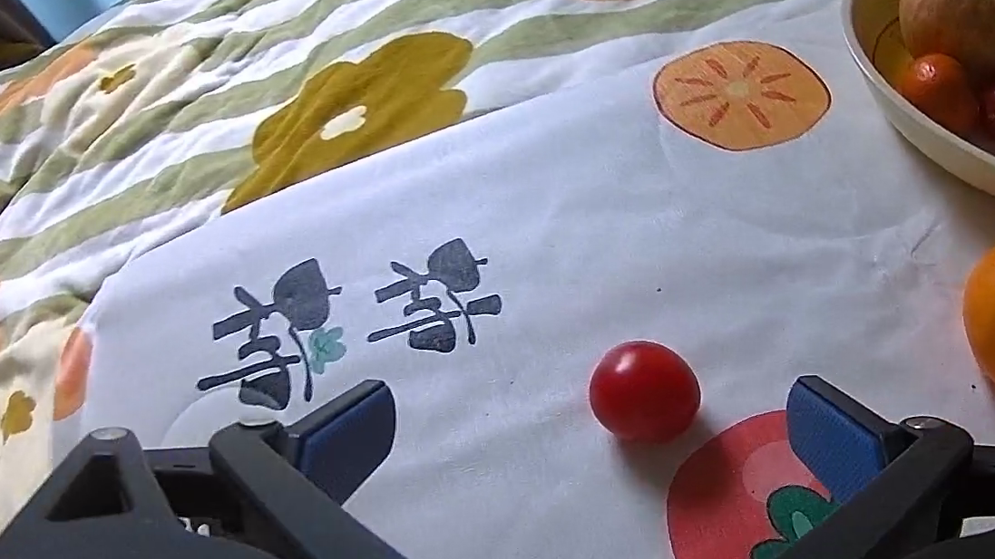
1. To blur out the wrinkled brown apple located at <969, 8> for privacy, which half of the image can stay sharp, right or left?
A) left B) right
A) left
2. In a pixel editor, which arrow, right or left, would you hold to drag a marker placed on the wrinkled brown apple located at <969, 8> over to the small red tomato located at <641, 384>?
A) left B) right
A) left
